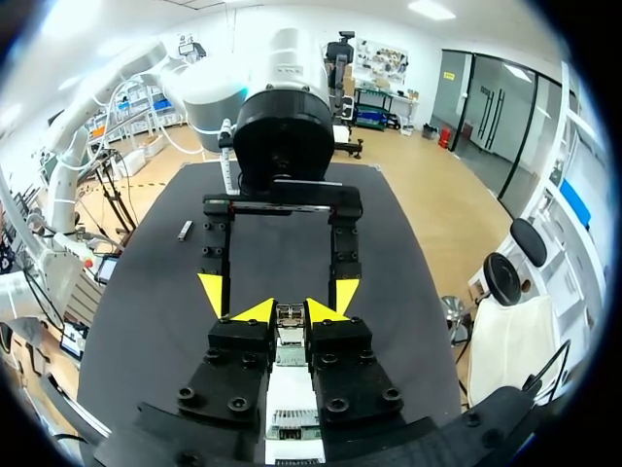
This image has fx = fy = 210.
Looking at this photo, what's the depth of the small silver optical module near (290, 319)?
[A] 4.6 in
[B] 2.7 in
A
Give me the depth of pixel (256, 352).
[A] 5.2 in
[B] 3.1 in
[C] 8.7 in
B
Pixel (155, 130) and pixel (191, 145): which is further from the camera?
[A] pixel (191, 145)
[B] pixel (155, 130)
B
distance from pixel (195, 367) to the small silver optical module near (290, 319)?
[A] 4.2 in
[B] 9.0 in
B
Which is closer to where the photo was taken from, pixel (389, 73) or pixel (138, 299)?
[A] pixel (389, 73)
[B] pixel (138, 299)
B
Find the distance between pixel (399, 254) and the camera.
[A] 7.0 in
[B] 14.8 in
B
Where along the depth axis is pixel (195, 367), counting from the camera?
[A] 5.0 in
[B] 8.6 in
B
